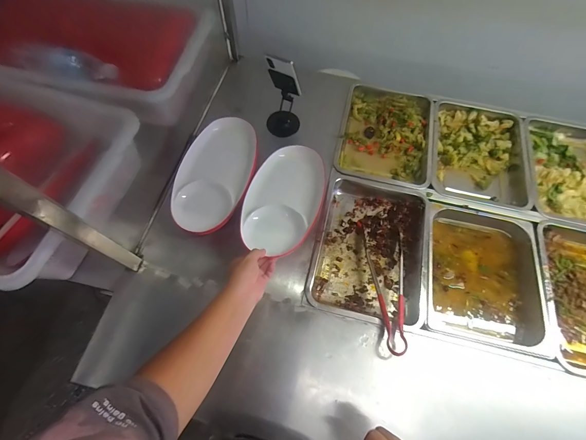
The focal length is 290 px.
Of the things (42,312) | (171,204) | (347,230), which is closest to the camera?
(171,204)

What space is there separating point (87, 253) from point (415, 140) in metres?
0.90

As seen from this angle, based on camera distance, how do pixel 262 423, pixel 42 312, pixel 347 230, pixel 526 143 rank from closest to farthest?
pixel 262 423
pixel 347 230
pixel 526 143
pixel 42 312

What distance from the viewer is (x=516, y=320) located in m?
0.67

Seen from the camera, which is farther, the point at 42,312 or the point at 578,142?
the point at 42,312

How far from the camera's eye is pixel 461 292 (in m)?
0.69

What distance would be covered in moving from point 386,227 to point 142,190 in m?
0.66

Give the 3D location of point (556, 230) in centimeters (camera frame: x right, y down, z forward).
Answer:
(68.3, 2.7, 74.9)

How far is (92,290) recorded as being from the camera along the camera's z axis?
136.6cm

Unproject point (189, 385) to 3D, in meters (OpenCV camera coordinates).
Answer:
(-0.142, 0.228, 0.399)

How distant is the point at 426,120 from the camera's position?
2.874ft

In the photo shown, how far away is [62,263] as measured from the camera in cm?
58.7

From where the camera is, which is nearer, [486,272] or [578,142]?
[486,272]

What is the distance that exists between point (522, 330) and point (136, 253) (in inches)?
35.32

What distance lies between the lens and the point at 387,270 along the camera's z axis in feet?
2.34

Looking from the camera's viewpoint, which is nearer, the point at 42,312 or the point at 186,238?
the point at 186,238

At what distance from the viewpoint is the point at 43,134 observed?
66.2 cm

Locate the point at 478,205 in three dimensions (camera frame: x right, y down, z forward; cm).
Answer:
(47.6, -3.8, 74.2)

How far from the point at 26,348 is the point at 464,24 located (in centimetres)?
331.6

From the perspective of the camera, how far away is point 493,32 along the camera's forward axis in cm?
213.7

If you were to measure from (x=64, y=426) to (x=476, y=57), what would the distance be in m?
2.97

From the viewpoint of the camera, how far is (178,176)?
706 mm

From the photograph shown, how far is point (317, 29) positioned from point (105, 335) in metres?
1.53
